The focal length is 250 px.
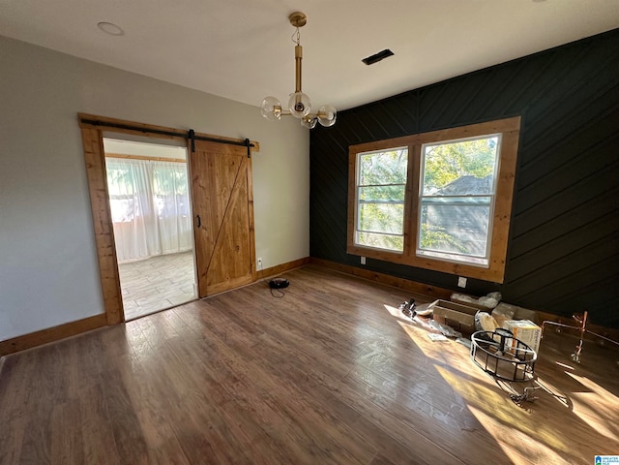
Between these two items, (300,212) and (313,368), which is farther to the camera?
(300,212)

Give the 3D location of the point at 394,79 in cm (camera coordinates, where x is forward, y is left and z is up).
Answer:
(305, -105, 189)

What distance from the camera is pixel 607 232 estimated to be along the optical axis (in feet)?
7.73

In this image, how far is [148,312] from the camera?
10.2 feet

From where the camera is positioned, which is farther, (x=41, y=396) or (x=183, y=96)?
(x=183, y=96)

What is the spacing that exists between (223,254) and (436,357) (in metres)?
2.99

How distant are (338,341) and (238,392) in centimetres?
104

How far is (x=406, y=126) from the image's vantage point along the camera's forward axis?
11.5ft

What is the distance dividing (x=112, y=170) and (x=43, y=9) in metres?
4.12

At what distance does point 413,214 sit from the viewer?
357cm

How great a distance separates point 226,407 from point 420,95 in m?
4.06

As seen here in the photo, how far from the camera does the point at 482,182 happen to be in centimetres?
300

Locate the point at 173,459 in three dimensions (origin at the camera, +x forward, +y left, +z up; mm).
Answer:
(1365, 754, -1259)

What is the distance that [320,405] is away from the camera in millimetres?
1711

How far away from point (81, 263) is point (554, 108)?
515 centimetres

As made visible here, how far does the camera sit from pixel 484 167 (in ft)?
9.79

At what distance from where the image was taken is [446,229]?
333 centimetres

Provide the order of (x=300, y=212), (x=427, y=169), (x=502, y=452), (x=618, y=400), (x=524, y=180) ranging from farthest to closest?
(x=300, y=212) > (x=427, y=169) > (x=524, y=180) > (x=618, y=400) > (x=502, y=452)

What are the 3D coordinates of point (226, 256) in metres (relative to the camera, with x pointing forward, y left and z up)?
(3.77, 1.27, -0.36)

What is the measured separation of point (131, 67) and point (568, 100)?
178 inches

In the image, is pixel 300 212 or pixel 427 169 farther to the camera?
pixel 300 212

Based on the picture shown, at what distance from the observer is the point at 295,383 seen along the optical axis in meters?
1.92

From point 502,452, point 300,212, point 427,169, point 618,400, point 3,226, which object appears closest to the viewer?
point 502,452
